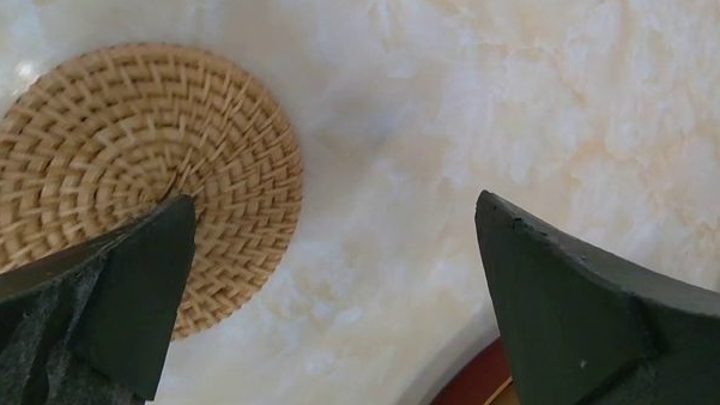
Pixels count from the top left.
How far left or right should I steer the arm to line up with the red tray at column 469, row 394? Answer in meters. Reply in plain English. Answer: I need to move sideways to line up with the red tray at column 469, row 394, and the move is 0.060 meters right.
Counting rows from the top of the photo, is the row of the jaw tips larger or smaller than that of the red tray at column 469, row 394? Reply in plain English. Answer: The row number is smaller for the jaw tips.
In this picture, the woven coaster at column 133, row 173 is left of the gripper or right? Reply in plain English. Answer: In the photo, the woven coaster at column 133, row 173 is found to the left of the gripper.
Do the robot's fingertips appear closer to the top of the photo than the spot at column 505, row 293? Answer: Yes.
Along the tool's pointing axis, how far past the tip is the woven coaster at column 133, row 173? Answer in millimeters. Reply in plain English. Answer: For the fingertips to be even with the woven coaster at column 133, row 173, the arm must advance 5 millimeters.
